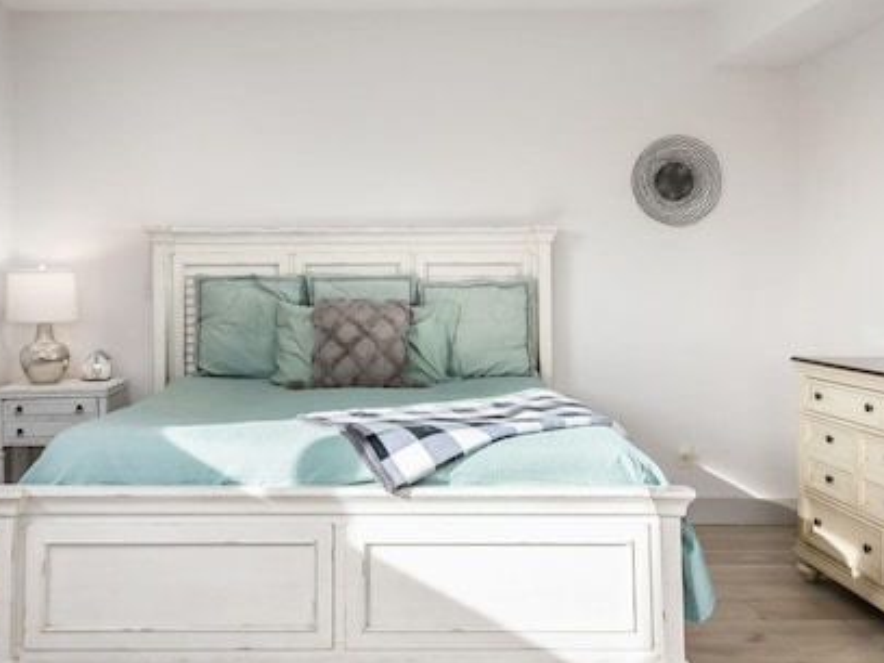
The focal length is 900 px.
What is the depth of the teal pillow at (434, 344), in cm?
394.7
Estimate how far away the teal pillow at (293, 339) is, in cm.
389.1
